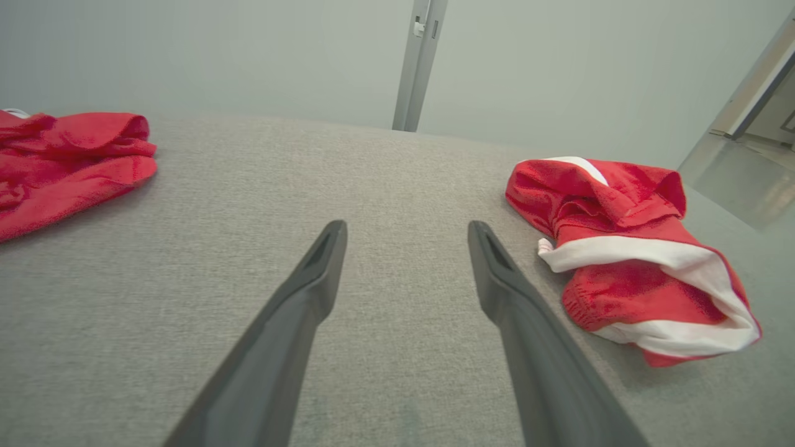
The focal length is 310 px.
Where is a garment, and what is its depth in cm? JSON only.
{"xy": [653, 292], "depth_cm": 19.6}
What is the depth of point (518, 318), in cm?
7.1
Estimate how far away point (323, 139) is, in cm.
37.5
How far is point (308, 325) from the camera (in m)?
0.08
